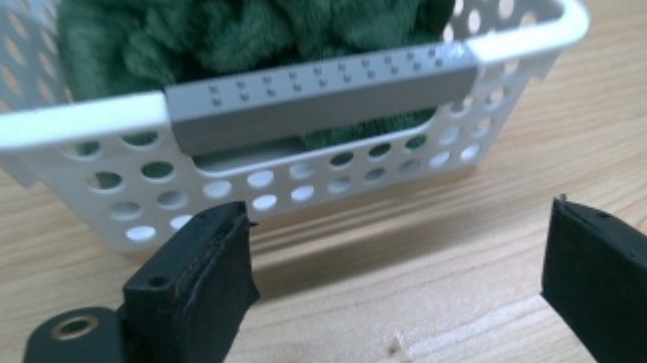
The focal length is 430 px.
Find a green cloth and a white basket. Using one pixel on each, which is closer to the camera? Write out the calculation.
Green cloth: at (164, 24), depth ≈ 14.0 cm
White basket: at (58, 142), depth ≈ 9.2 cm
Comparison: 9.2 < 14.0
Closer to the camera: white basket
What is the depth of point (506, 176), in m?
0.190
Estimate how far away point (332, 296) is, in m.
0.154
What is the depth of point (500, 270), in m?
0.164
